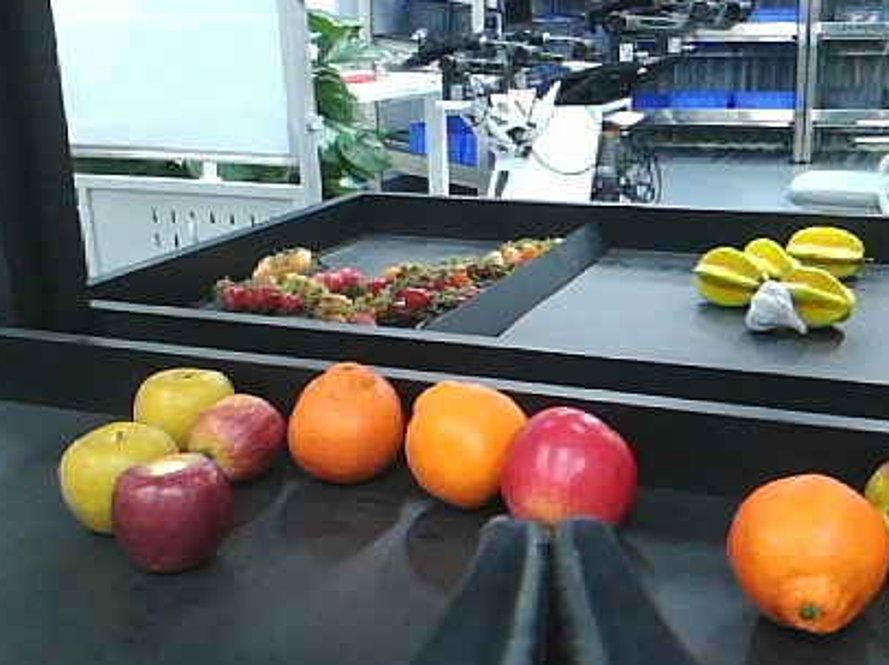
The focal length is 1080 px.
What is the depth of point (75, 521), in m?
0.820
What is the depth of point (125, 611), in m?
0.695
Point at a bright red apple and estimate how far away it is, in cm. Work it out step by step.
Location: (572, 467)
Edges: (504, 463), (636, 467)
Apparent span = √((636 − 504)² + (467 − 463)²) = 132 px
Actual span ≈ 9.2 cm
Distance from the camera = focal length × actual span ÷ apparent span = 1080 × 9.2 ÷ 132 = 75.3 cm
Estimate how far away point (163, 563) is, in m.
0.729
